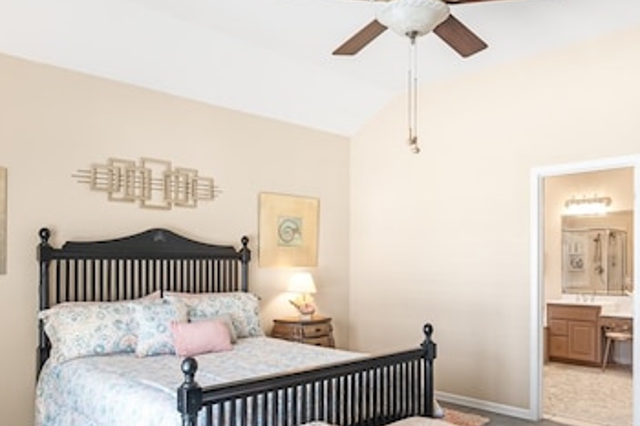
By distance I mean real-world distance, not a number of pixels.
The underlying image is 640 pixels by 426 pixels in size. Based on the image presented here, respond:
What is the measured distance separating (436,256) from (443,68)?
1.75 metres

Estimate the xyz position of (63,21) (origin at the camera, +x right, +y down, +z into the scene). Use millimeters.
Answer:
(-1663, -1254, 4053)

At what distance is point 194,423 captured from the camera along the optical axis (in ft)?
7.91

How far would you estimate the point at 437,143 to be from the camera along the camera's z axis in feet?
17.5

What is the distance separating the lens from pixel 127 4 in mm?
4072

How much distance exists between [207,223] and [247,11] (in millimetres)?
1862

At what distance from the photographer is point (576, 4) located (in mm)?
3685

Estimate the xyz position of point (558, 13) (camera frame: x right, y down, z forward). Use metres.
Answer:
(1.69, -1.40, 3.84)

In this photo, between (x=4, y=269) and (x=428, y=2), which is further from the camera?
(x=4, y=269)

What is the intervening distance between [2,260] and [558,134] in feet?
13.7

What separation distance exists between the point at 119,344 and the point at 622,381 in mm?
5006

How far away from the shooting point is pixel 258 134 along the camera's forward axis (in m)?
5.50

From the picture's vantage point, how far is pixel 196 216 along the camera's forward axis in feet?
16.5

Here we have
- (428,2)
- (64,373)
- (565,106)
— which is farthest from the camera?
(565,106)

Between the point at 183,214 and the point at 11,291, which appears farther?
the point at 183,214

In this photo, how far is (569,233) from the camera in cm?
720

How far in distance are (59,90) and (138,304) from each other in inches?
65.0

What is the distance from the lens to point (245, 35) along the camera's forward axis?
4528 mm

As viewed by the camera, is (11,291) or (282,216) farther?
(282,216)

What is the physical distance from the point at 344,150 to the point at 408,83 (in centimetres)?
112

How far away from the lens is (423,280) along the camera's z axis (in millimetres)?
5403

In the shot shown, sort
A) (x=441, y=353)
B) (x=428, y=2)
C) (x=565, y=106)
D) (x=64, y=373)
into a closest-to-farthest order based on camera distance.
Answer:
1. (x=428, y=2)
2. (x=64, y=373)
3. (x=565, y=106)
4. (x=441, y=353)

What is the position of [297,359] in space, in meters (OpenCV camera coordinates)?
(-0.13, 0.95, 3.60)
